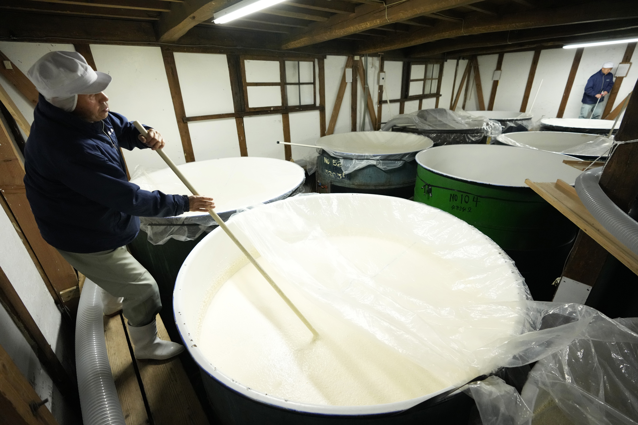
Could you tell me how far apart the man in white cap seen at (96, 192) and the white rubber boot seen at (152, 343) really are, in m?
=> About 0.861 metres apart.
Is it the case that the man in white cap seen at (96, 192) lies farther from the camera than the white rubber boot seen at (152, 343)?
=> no
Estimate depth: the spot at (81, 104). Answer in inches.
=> 51.9 inches.
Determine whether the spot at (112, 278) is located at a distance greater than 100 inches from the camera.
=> no
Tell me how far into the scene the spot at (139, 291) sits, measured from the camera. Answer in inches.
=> Depth: 64.2 inches.
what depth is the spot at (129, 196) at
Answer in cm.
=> 135.1 centimetres from the camera.
